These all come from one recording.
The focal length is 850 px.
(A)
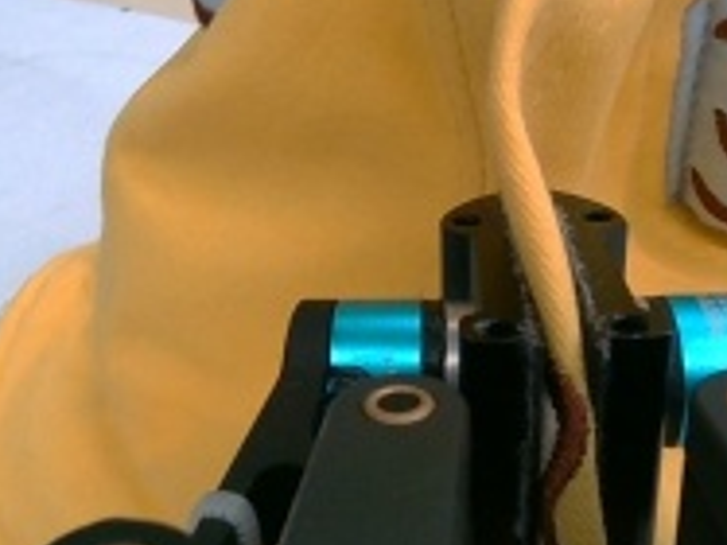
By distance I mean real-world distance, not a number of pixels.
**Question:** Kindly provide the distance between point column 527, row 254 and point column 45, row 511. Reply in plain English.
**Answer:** roughly 12 cm

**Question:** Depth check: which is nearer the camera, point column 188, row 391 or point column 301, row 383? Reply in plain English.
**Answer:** Point column 301, row 383.

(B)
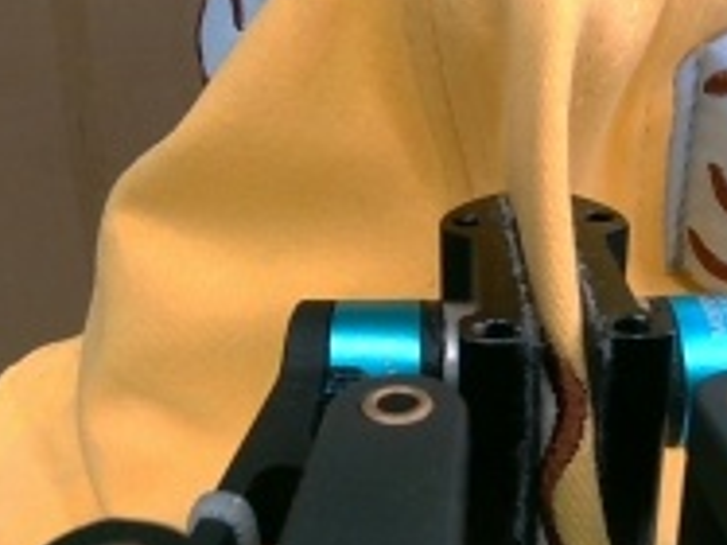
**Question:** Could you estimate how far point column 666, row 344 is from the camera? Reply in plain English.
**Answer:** It's 8 cm away.

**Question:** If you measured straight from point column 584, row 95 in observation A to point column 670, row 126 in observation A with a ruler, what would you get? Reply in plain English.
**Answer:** Approximately 3 cm.

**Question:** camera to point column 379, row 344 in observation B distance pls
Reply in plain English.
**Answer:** 9 cm.

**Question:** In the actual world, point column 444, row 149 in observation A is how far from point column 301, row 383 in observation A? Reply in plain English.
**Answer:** About 8 cm, straight-line.

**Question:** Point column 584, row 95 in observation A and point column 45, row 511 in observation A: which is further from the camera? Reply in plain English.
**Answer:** The farther one is point column 45, row 511 in observation A.

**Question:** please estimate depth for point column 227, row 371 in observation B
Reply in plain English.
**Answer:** Estimated at 17 cm.

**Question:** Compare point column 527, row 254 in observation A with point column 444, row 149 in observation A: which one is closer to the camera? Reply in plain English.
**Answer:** Point column 527, row 254 in observation A, I think.

